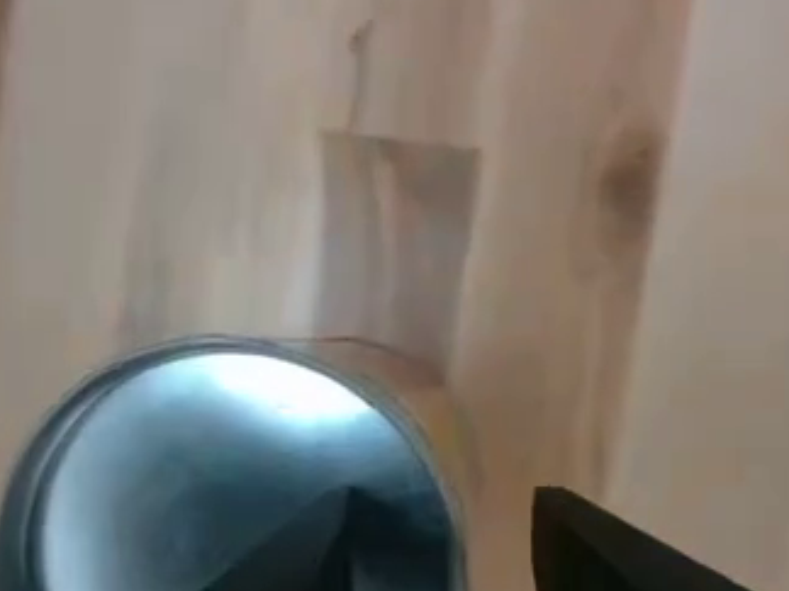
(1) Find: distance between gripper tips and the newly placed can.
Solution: 3.2 cm
